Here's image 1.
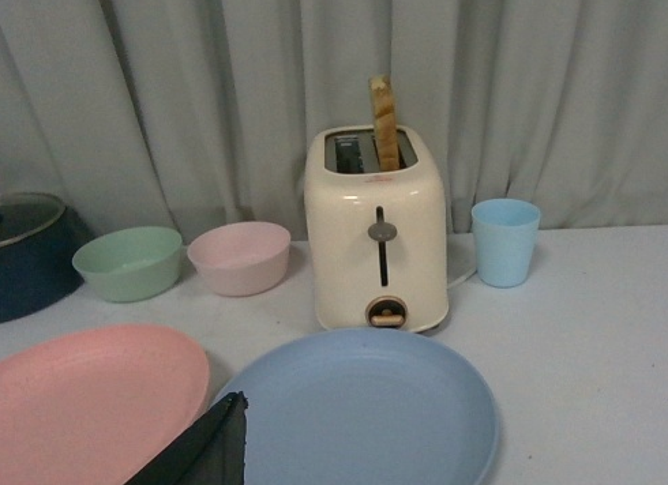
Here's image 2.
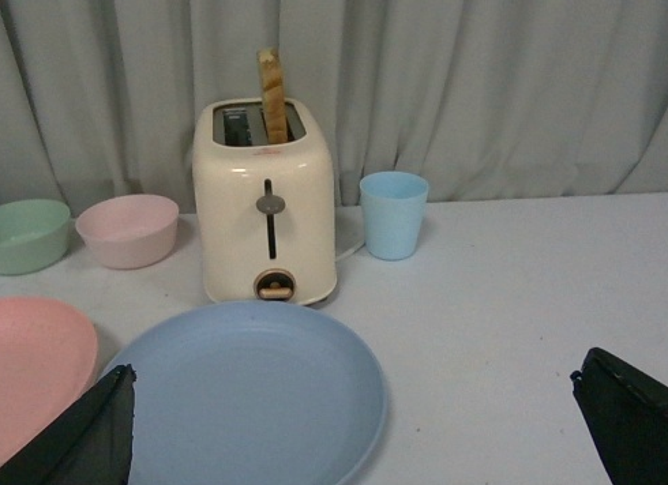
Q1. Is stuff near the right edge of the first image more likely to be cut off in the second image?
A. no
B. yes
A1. A.

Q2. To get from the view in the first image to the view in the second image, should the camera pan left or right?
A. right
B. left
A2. A.

